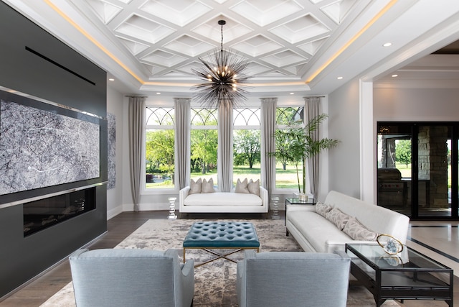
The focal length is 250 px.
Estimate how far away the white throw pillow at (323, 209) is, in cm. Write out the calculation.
Endpoints: (316, 203), (329, 211)
Real span ≈ 25.6 cm
Apparent span = √((329 - 316)² + (211 - 203)²) = 15 px
Depth = focal length × real span / apparent span = 250 × 25.6 / 15 = 426.7 cm
